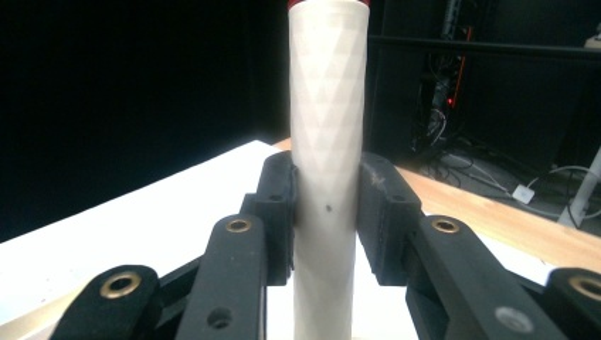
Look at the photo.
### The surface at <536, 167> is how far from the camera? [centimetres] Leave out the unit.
145

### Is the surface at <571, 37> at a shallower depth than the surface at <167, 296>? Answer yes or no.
no

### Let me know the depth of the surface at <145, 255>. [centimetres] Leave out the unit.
29

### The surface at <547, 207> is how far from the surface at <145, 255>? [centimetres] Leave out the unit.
164

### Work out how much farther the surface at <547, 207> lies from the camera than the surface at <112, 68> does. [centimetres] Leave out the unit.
52

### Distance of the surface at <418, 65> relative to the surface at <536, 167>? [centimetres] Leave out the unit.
76

